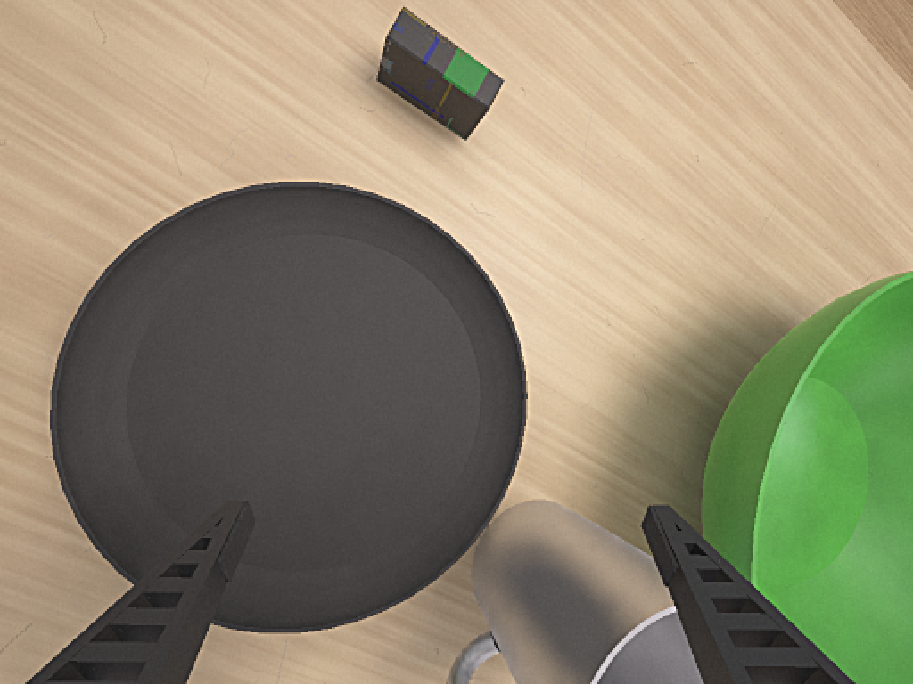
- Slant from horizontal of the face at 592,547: 87 degrees
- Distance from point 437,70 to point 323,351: 0.132 m
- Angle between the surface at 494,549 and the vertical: 4 degrees
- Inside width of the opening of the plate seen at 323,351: 0.190 m
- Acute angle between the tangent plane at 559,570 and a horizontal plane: 88 degrees
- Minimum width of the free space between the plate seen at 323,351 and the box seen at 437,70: 0.051 m
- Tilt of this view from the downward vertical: 16 degrees
